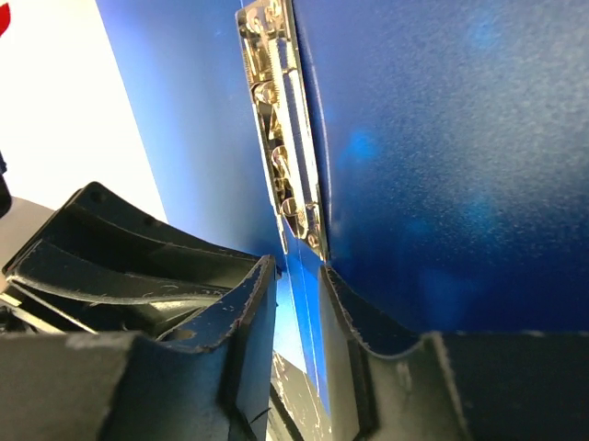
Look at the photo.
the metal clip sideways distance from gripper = left: 1 cm
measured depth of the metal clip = 12 cm
